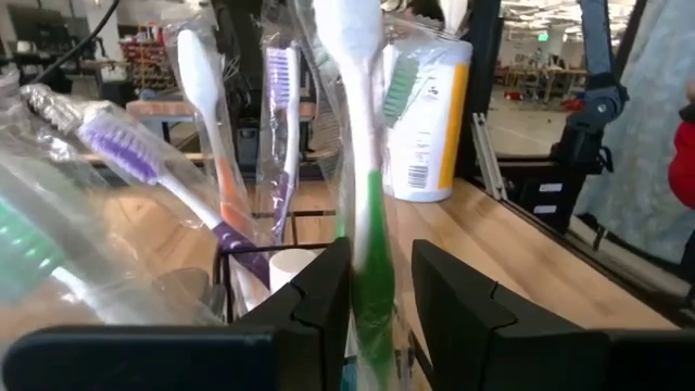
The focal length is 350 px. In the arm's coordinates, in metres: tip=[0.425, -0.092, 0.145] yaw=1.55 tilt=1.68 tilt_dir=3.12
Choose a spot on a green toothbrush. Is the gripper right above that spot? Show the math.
Green toothbrush: at (367, 235)
Going straight down, the gripper lands at: (382, 259)
Gap right in the picture ≈ -0.006 m
Gap up in the picture ≈ -0.007 m (measured parallel to the ground, though from here the point appears above the landing spot)
Picture right, in the arm's axes = (cos(yaw), sin(yaw)) = (cos(1.55), sin(1.55)) = (0.021, 1.000)
Picture up, in the arm's axes = (-sin(yaw), cos(yaw)) = (-1.000, 0.021)
Move = gap right * picture right + gap up * picture up = -0.006 * (0.021, 1.000) + (-0.007) * (-1.000, 0.021) = (0.007, -0.006) m
Target = tip + move = (0.425, -0.092) + (0.007, -0.006) = (0.432, -0.098) m
Length of the move = sqrt(0.007^2 + (-0.006)^2) = 0.009 m
Lined up (within 0.02 m)? 0.009 < 0.02, so yes
